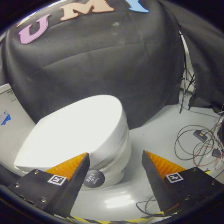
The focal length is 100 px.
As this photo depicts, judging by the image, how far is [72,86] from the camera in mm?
601

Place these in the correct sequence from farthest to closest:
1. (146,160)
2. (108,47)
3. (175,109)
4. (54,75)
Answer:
(175,109) > (54,75) > (108,47) > (146,160)

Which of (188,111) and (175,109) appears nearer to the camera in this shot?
(188,111)

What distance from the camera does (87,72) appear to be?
1.847ft

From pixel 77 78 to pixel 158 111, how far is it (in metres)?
0.70

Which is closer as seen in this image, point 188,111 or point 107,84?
point 107,84

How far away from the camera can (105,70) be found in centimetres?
56.3

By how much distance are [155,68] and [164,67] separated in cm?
8.4

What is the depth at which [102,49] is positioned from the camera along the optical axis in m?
0.49

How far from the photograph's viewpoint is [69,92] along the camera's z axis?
62.1 centimetres

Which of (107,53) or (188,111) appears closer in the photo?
(107,53)

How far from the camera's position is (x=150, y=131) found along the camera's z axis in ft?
2.21

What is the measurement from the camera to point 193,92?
69.5cm

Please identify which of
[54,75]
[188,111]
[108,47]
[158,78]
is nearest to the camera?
[108,47]

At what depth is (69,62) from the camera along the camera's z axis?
514mm

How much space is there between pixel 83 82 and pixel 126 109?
365mm

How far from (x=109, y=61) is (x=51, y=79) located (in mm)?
395

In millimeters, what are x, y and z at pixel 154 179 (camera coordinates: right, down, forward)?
(44, 82, 77)

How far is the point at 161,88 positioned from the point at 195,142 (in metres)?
0.50

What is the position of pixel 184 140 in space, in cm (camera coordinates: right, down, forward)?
(45.3, 20.0, 49.7)

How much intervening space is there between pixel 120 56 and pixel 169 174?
640 millimetres

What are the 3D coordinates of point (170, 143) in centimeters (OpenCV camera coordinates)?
(35.4, 21.8, 52.1)

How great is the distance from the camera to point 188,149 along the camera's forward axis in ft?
1.40
